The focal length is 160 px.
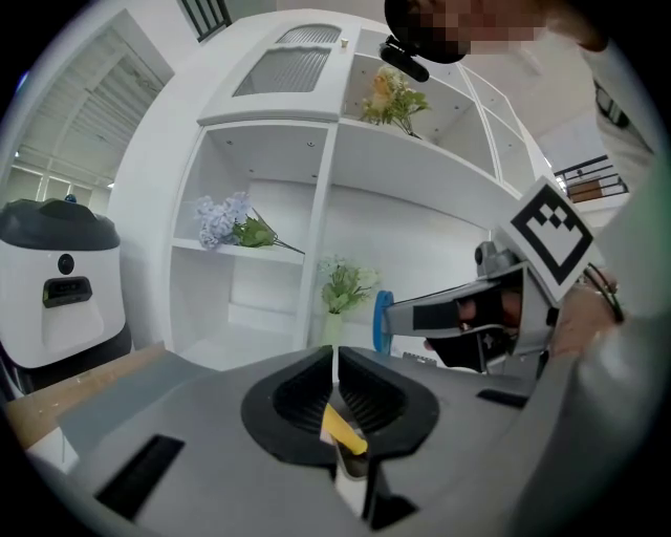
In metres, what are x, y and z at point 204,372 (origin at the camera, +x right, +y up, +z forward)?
(-0.195, -0.158, 0.172)

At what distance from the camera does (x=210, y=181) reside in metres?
0.270

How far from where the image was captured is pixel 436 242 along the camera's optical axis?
0.508m

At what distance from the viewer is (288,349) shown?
374 millimetres

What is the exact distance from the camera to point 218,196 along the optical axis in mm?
313

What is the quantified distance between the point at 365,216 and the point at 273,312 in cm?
41.7

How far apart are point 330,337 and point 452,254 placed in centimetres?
52.2

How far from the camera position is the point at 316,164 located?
343mm

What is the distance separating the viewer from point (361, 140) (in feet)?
0.842

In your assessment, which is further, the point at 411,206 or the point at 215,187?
the point at 411,206

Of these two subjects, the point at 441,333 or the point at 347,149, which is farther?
the point at 347,149

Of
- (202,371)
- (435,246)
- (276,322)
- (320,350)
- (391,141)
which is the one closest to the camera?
(320,350)

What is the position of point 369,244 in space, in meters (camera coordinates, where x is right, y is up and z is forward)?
(0.110, 0.075, 0.493)

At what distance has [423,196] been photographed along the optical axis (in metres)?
0.432

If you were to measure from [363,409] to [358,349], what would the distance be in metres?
0.039

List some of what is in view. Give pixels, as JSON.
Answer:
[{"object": "yellow pen", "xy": [344, 431]}]

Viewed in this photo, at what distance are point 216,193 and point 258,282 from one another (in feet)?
0.913

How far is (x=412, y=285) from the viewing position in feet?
1.657
